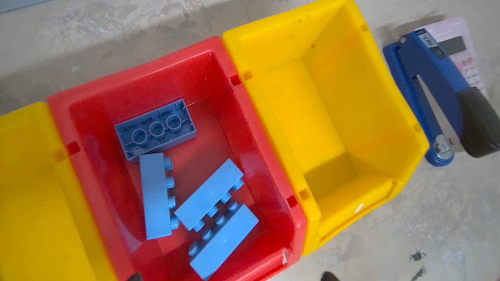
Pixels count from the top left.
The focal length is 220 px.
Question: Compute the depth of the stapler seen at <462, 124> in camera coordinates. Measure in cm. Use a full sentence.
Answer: The stapler seen at <462, 124> has a depth from the camera of 22.8 centimetres.

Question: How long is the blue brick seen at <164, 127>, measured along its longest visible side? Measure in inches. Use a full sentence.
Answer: Based on the photo, the length of the blue brick seen at <164, 127> is estimated at 2.5 inches.

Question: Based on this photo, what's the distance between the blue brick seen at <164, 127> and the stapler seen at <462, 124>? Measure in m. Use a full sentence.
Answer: Taking depth into account, the blue brick seen at <164, 127> and the stapler seen at <462, 124> are 0.303 metres apart.

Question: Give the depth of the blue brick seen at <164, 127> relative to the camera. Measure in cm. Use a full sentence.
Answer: From the lens, the blue brick seen at <164, 127> is about 19.5 centimetres away.

